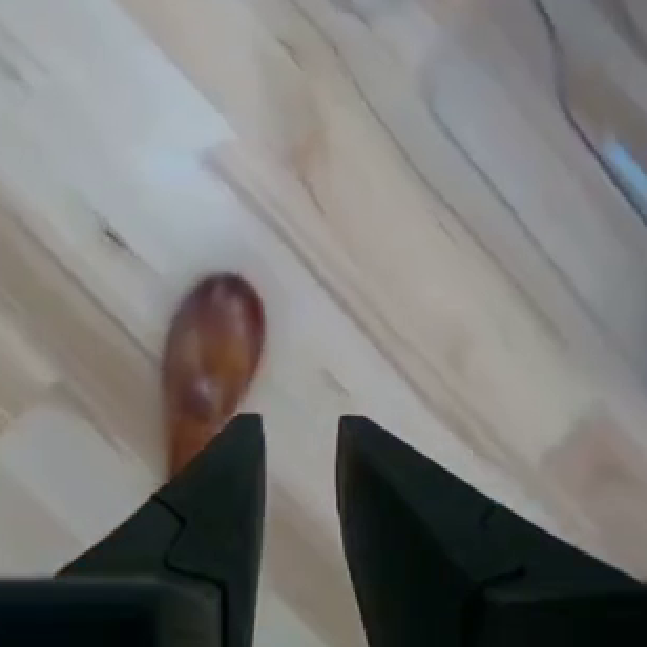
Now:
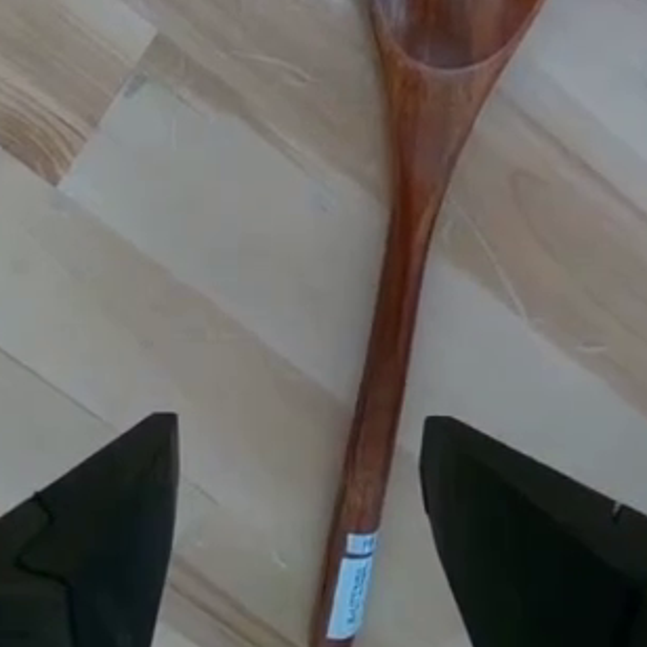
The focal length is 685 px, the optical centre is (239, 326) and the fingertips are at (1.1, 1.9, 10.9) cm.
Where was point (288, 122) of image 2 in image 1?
[117, 429]
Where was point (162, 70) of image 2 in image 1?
[57, 397]
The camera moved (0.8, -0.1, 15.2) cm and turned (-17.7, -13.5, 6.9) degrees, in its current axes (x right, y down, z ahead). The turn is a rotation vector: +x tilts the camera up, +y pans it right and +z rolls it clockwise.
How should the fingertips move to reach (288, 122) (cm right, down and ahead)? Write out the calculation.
In image 1: (117, 429)
Lens distortion: small
With the camera's turn undone = (117, 429) rotated by (17.7, 13.5, -6.9) degrees = (281, 219)
Shift in y = 219 - 122 = 97 px
Pixels from centre = 219 - 326 = -107 px
Depth = (focal length * move down - pixels from centre * move ahead) / shift = (685 * (-0.1) - (-107) * 15.2) / 97 = (-68.5 - (-1626.4)) / 97 = 1557.9 / 97 = 16.1 cm
Right of the camera = (x - centre x) * depth / focal length = (288 - 239) * 16.1 / 685 = 1.2 cm
Down from the camera = (y - centre y) * depth / focal length = (122 - 326) * 16.1 / 685 = -4.8 cm
From the fingertips = (right, down, depth) - fingertips = (1.2, -4.8, 16.1) - (1.1, 1.9, 10.9) = (0.1, -6.7, 5.2) cm
Between the fingers? no
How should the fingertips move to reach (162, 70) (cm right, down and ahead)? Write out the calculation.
In image 1: (57, 397)
Lens distortion: small
With the camera's turn undone = (57, 397) rotated by (17.7, 13.5, -6.9) degrees = (219, 195)
Shift in y = 195 - 70 = 125 px
Pixels from centre = 195 - 326 = -131 px
Depth = (focal length * move down - pixels from centre * move ahead) / shift = (685 * (-0.1) - (-131) * 15.2) / 125 = (-68.5 - (-1991.2)) / 125 = 1922.7 / 125 = 15.4 cm
Right of the camera = (x - centre x) * depth / focal length = (162 - 239) * 15.4 / 685 = -1.7 cm
Down from the camera = (y - centre y) * depth / focal length = (70 - 326) * 15.4 / 685 = -5.8 cm
From the fingertips = (right, down, depth) - fingertips = (-1.7, -5.8, 15.4) - (1.1, 1.9, 10.9) = (-2.8, -7.7, 4.5) cm
Between the fingers? no
